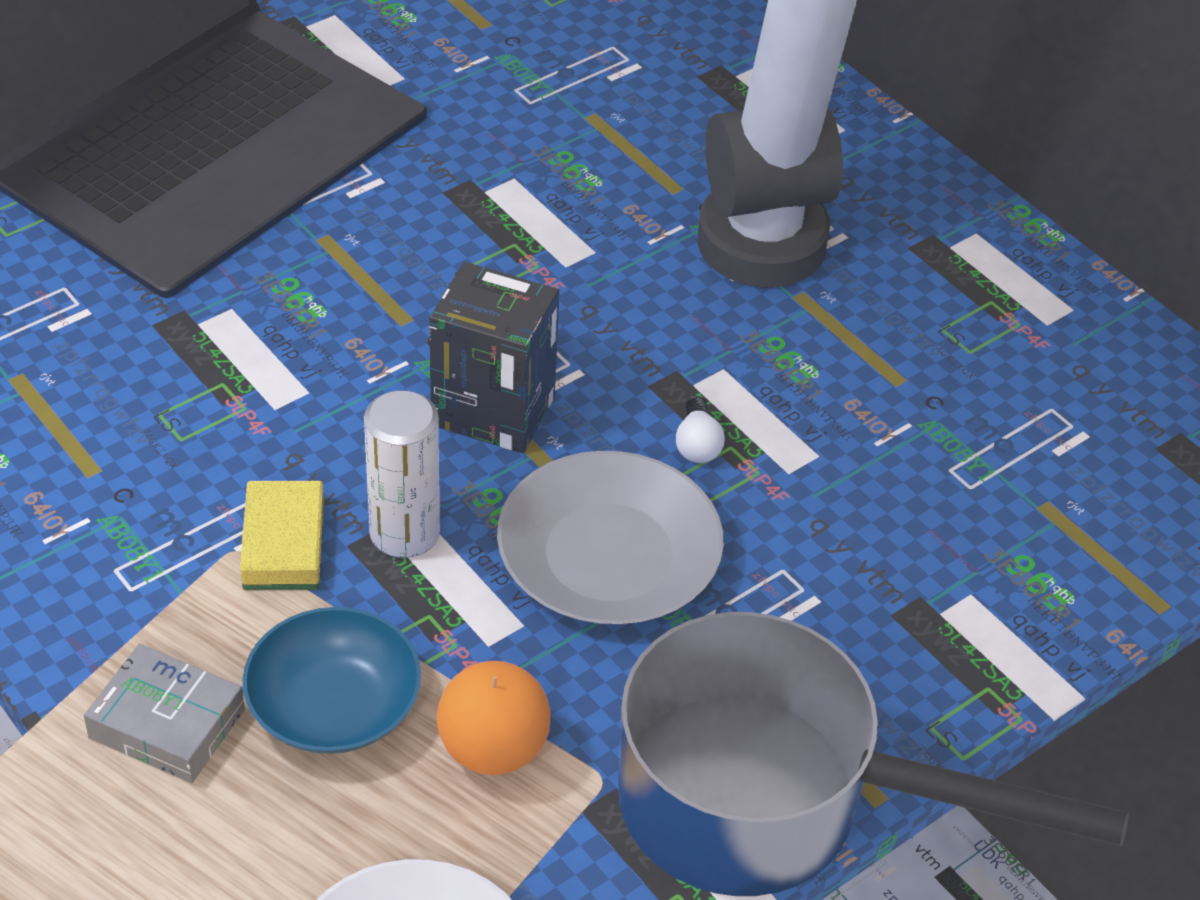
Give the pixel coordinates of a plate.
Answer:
(610, 537)

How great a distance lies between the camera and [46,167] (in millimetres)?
1907

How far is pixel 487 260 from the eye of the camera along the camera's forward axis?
1.87m

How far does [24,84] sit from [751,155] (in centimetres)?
64.6

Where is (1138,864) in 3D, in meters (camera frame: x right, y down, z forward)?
(0.561, 0.432, 2.273)

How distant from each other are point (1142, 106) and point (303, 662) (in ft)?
2.69

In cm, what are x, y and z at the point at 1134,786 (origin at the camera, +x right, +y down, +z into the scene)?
(54.4, 34.2, 221.7)

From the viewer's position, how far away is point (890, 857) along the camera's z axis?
2459 millimetres

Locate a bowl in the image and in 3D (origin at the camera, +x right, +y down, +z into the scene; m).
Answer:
(331, 679), at (-0.192, 0.164, 1.560)

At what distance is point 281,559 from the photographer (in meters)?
1.60

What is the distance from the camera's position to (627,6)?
212.6 centimetres

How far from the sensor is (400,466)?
1.56m

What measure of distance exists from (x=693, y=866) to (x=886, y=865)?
1057 millimetres

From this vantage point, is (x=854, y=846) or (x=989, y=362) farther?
(x=989, y=362)

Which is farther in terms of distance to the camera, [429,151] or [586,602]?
[429,151]

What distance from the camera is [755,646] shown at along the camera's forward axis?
152.4 cm

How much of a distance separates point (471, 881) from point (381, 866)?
6.0 cm

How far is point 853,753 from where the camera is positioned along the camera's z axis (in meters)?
1.50

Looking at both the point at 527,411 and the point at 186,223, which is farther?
the point at 186,223
